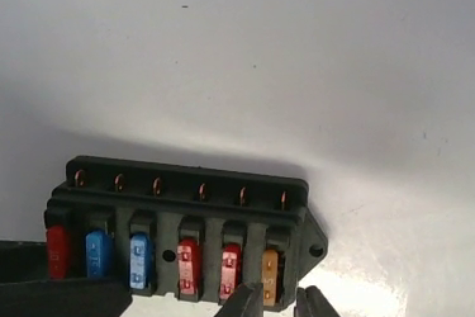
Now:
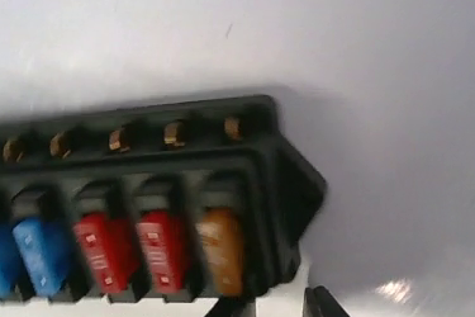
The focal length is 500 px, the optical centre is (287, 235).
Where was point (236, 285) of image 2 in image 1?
moved
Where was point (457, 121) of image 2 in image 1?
[417, 96]
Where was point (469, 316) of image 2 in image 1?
[456, 241]
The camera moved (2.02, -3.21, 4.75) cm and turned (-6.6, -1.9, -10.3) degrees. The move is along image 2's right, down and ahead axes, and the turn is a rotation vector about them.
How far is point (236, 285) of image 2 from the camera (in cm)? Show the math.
Same point in image 1: it moved, so can't triangulate
Depth ≈ 12.4 cm
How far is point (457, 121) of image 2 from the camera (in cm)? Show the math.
Same point in image 1: (417, 96)
Lens distortion: small
With the camera's turn undone = (417, 96) rotated by (6.6, 1.9, 10.3) degrees = (469, 59)
Parallax in y = 59 - 121 = -62 px
Pixels from centre = 59 - 235 = -176 px
Depth = (focal length · move down - pixels from centre · move ahead) / parallax = (500 · (-3.21) - (-176) · 4.75) / (-62) = (-1605 - (-836)) / (-62) = -769 / (-62) = 12.4 cm
